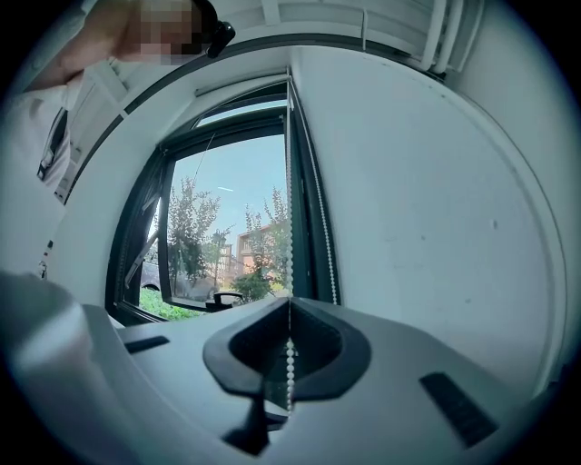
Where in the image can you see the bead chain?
(289, 263)

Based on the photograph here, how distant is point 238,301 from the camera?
1.553ft

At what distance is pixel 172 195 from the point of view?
55.5 centimetres

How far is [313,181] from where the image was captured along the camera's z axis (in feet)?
0.929

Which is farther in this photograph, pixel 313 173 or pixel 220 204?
pixel 220 204

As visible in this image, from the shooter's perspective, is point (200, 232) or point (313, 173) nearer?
point (313, 173)

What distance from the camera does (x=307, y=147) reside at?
324mm

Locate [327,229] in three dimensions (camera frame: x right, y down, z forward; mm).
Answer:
(64, -2, 242)

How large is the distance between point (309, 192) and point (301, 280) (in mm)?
177

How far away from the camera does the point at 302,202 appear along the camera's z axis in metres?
0.311

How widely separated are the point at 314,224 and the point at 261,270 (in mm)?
323

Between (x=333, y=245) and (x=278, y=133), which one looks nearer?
(x=333, y=245)

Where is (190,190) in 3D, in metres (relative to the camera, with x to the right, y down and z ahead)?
(-0.483, -0.192, 0.554)

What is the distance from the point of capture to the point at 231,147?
560mm

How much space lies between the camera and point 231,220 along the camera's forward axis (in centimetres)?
52.0

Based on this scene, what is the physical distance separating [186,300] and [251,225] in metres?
0.461

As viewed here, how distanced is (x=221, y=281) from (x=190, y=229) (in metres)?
0.272

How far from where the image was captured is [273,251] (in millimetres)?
495
